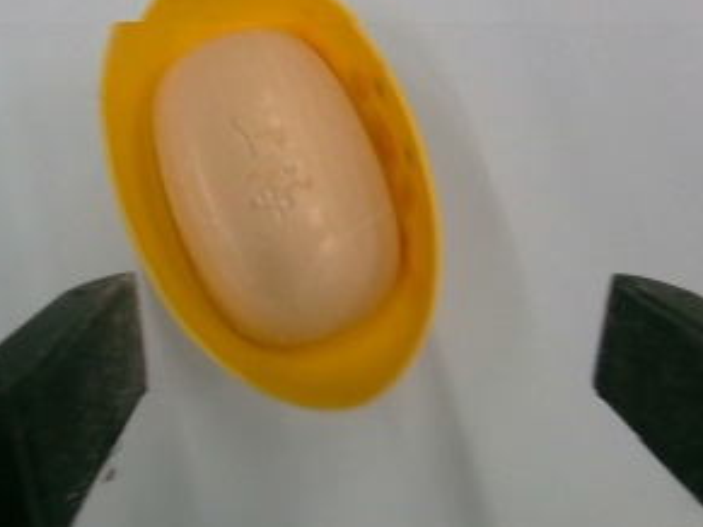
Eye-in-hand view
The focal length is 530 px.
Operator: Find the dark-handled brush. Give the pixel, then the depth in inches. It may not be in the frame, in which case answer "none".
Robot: none
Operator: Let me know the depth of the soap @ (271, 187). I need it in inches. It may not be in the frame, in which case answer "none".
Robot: about 5.2 inches
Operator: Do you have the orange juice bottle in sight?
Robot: no
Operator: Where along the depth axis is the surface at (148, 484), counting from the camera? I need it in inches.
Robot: about 6.5 inches
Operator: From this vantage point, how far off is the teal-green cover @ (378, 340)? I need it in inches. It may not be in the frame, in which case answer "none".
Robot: none
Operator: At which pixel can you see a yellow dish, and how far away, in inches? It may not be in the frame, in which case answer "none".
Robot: (349, 380), 5.5 inches
